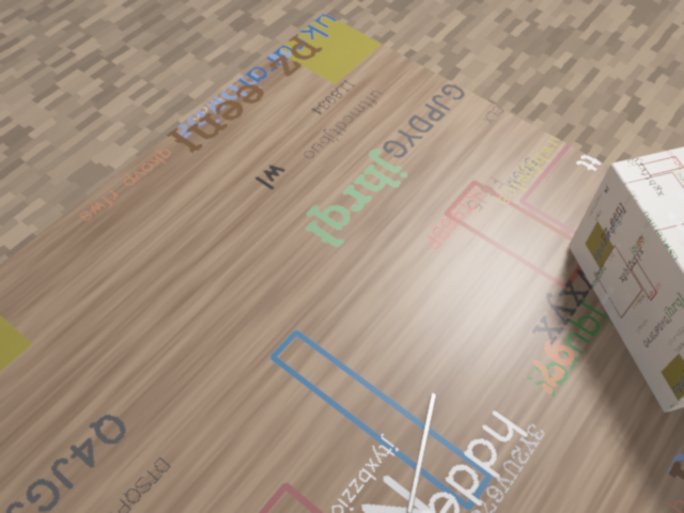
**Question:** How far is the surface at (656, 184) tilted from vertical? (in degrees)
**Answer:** 90 deg

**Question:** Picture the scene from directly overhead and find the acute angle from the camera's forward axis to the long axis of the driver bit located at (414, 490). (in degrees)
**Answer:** 13 deg

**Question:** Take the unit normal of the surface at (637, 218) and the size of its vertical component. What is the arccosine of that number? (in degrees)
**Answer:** 90 deg

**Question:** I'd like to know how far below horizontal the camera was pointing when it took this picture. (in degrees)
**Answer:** 56 deg

